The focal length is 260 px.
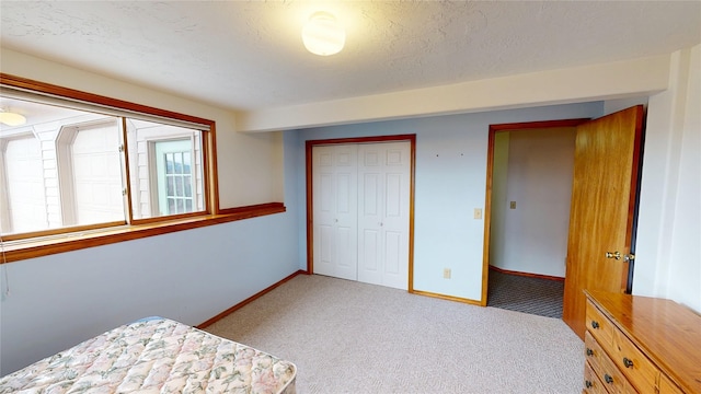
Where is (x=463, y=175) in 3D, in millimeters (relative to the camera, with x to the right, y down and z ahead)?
(1261, -238, 2939)

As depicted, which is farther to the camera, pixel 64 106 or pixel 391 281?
pixel 391 281

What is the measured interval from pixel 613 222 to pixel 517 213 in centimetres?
205

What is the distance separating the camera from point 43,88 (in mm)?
1664

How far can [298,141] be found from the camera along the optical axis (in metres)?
3.80

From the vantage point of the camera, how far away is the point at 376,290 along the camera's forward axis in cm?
334

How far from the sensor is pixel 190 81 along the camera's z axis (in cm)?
206

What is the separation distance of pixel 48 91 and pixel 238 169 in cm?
160

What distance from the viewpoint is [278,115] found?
9.27 feet

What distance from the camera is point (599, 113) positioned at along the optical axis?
2428 millimetres

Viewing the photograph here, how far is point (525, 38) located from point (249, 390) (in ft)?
7.17

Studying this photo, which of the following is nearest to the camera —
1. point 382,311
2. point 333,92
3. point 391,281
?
point 333,92

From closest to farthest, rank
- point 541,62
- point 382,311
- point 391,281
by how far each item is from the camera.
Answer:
point 541,62 → point 382,311 → point 391,281

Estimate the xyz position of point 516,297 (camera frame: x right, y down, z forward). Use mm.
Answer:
(1992, 1203, 3172)

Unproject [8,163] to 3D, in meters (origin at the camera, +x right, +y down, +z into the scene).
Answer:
(-2.11, -0.21, 1.63)

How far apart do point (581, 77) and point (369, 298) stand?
276 centimetres

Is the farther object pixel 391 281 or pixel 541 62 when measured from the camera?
pixel 391 281

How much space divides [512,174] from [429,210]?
70.1 inches

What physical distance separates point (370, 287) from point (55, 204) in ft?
9.96

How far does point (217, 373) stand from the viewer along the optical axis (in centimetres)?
118

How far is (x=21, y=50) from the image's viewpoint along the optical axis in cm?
155

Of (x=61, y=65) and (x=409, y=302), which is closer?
(x=61, y=65)

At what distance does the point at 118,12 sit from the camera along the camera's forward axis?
120 cm
